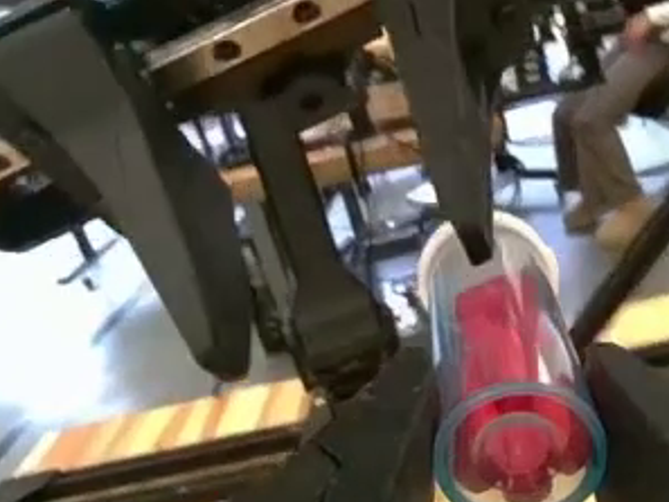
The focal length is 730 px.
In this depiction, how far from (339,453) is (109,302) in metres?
4.087

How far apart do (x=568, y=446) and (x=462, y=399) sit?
0.014 metres

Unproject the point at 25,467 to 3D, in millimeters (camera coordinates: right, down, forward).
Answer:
(-322, 229, 819)

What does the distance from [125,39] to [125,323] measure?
11.919 feet

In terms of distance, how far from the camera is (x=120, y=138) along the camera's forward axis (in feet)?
0.485

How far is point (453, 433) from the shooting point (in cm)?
9.0

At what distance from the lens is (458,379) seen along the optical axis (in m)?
0.096

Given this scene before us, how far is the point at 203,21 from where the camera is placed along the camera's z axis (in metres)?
0.175

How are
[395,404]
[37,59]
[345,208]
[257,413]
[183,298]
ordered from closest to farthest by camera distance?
[395,404] → [183,298] → [37,59] → [257,413] → [345,208]

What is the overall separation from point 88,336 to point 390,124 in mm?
2250

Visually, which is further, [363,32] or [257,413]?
[257,413]

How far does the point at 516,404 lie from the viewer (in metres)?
0.087

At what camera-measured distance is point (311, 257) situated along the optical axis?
533 mm

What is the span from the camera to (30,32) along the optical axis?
0.153 meters

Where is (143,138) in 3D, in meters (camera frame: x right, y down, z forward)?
(-0.036, -0.021, 0.146)

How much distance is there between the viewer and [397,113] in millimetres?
2002

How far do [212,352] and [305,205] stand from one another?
1.264ft

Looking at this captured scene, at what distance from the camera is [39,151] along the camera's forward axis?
0.535 feet

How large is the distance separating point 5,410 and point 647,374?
3.381 meters

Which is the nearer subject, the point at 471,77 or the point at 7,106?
the point at 471,77

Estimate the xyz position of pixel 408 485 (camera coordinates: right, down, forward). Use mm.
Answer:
(8, 24, 74)

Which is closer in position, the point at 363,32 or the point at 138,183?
the point at 138,183

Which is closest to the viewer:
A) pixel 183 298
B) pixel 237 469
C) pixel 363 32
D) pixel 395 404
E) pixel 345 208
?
pixel 395 404
